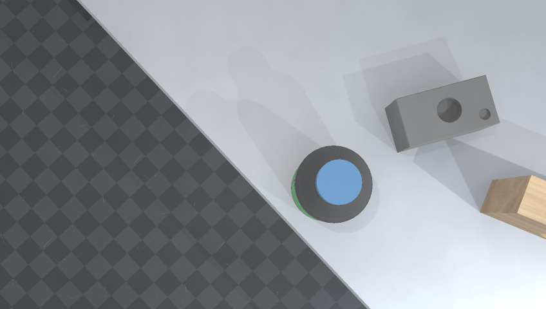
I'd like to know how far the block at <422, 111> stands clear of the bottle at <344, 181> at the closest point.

Around 0.04 m

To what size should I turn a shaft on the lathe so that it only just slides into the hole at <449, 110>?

Around 0.02 m

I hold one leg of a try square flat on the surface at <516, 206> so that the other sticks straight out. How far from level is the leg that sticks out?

Around 1 deg

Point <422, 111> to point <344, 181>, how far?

Around 0.12 m

